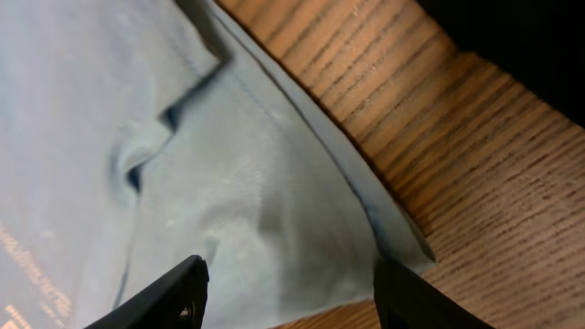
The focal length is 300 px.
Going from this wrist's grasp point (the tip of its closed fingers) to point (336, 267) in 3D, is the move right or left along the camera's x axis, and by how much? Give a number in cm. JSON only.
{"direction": "right", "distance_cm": 2.0}

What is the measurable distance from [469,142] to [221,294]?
137mm

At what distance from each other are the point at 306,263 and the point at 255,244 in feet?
0.083

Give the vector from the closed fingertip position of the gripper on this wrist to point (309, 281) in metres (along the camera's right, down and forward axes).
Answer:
(0.009, 0.018, 0.038)

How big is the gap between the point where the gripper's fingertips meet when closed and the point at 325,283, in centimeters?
4.2

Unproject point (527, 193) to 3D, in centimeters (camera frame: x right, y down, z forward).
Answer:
(7.4, 0.9, 9.1)

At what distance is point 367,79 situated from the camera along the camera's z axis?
0.098 metres

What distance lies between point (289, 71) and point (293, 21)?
0.65 inches

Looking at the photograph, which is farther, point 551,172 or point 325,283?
point 325,283

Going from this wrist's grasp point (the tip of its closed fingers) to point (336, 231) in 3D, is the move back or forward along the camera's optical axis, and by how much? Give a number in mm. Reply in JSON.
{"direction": "forward", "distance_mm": 24}

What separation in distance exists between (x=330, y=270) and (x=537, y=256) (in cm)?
7.2

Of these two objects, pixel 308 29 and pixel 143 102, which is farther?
pixel 143 102

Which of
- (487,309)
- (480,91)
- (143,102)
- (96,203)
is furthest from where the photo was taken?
(96,203)

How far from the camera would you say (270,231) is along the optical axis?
0.132 metres

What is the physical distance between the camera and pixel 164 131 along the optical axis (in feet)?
0.446

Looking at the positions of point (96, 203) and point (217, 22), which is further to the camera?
point (96, 203)

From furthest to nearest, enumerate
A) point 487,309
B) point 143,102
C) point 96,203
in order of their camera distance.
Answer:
point 96,203 > point 143,102 > point 487,309

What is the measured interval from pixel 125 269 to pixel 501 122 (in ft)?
0.678

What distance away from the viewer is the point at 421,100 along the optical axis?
0.308 feet

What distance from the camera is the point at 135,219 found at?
0.165m

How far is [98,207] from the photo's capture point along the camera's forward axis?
0.175m

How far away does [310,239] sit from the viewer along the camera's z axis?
4.94 inches

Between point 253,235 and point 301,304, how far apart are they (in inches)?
1.58

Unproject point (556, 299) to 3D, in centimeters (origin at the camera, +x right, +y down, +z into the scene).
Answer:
(8.9, 4.5, 9.8)

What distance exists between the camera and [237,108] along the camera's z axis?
11.8 cm

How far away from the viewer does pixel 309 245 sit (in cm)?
12.6

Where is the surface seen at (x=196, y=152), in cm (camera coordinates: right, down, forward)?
(-4.2, -0.5, 13.3)
